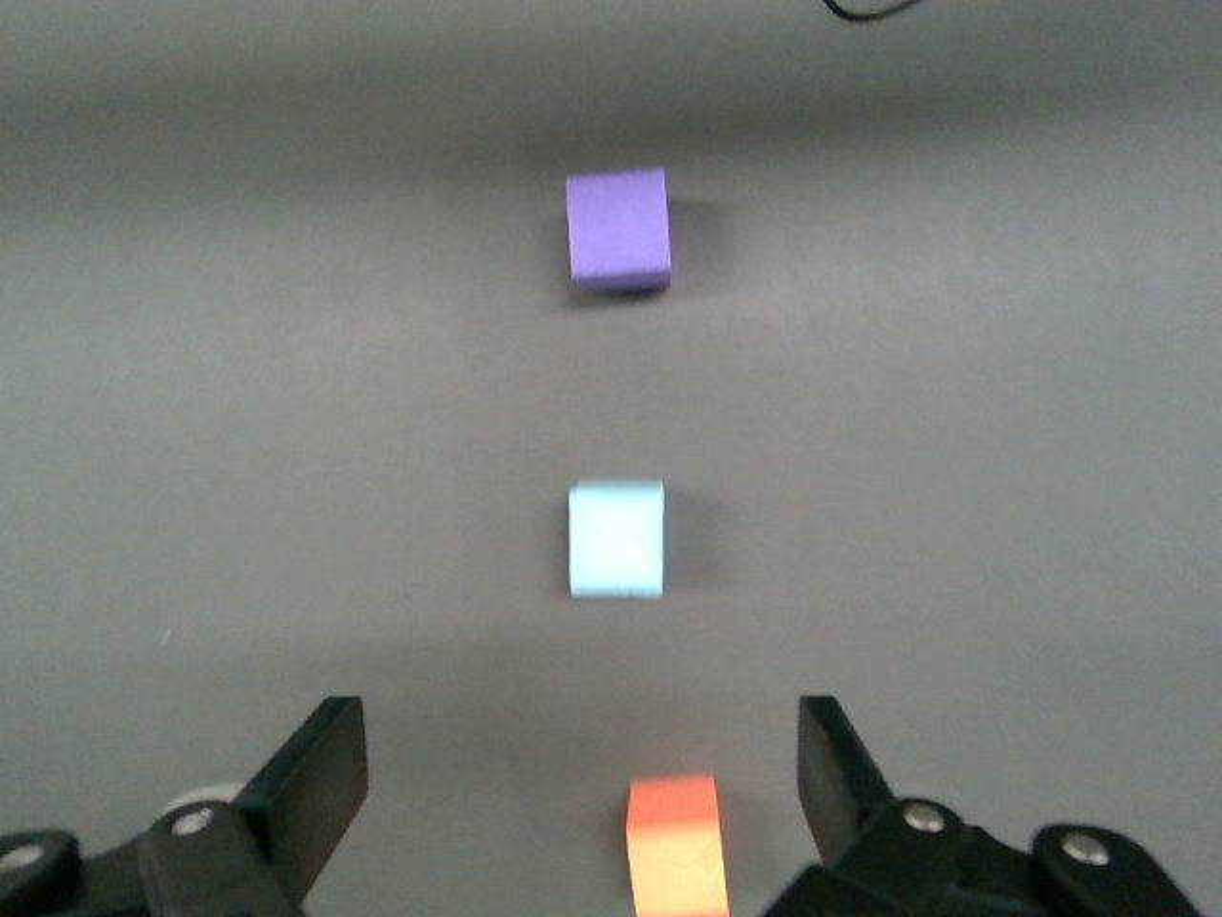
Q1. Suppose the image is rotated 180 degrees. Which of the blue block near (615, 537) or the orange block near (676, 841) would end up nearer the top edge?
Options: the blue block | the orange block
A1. the orange block

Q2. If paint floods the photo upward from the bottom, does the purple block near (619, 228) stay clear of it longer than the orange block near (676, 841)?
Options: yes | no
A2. yes

